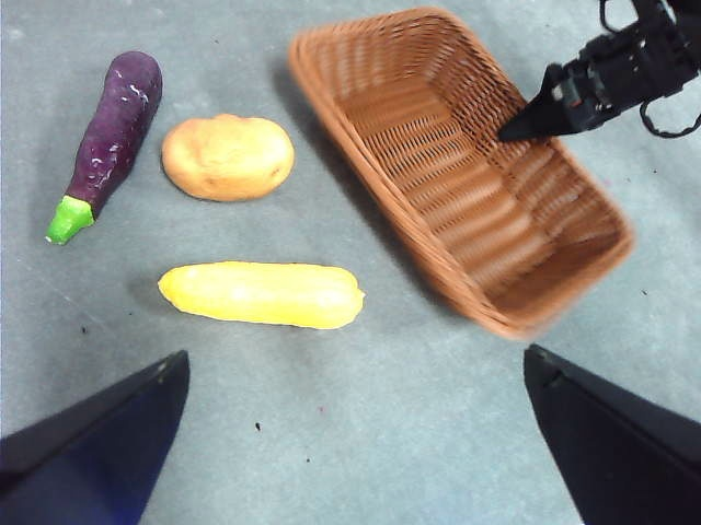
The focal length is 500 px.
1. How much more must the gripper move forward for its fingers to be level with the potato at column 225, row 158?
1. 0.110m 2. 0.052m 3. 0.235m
3
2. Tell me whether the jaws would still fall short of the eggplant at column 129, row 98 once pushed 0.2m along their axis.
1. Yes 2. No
1
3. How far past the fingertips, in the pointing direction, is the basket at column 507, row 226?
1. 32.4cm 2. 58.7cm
1
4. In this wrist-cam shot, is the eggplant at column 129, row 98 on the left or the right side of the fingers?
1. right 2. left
2
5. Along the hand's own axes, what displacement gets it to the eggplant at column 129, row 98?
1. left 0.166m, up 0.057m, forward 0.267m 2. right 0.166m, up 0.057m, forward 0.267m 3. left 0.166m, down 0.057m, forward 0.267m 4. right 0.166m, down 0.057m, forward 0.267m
1
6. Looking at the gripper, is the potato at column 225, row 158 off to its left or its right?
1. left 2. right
1
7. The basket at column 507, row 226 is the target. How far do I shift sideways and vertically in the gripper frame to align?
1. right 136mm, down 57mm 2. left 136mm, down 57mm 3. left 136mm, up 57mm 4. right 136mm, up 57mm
1
